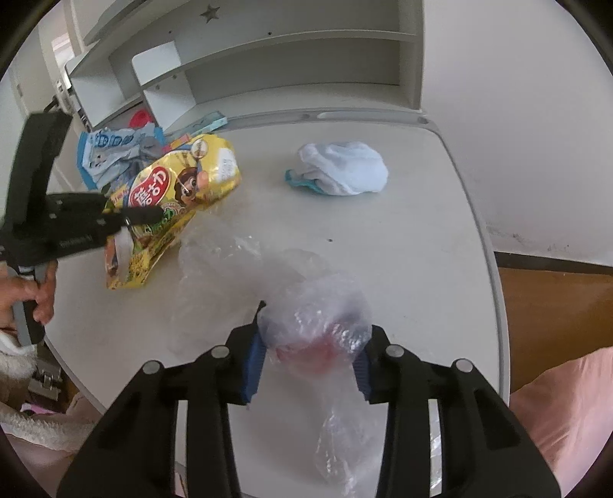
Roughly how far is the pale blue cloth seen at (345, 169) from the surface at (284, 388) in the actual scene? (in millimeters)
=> 151
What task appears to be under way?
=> Picking up crumpled packaging from a table
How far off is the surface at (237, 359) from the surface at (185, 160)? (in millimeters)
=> 177
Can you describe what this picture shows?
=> A black gripper reaches over a white table with crumpled wrappers and plastic on it, while a hand holds another black gripper on the left.
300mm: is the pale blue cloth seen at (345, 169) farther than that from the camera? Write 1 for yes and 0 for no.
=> 0
